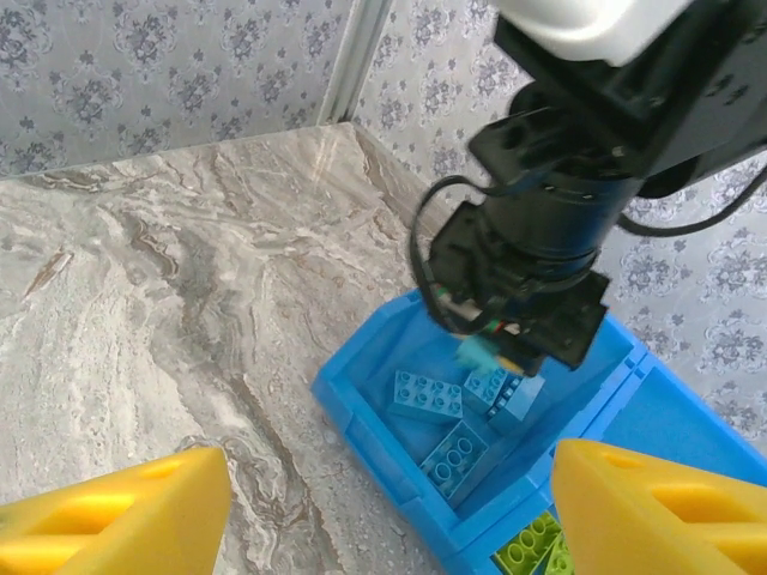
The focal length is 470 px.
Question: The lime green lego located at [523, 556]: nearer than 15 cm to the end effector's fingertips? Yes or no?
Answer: No.

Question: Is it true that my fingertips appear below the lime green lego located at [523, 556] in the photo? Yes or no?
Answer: No.

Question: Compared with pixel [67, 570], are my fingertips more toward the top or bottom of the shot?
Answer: Top.

